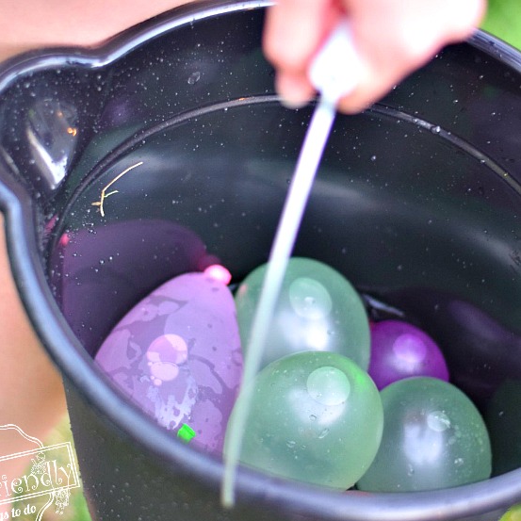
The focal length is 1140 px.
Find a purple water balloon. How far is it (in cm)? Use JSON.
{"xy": [180, 357], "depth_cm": 51.5}
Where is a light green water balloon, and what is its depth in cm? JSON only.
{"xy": [313, 419], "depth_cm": 44.3}
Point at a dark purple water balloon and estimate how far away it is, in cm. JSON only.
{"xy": [403, 353], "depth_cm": 55.5}
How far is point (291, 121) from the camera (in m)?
0.53
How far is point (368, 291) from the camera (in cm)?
58.9
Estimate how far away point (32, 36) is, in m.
0.47
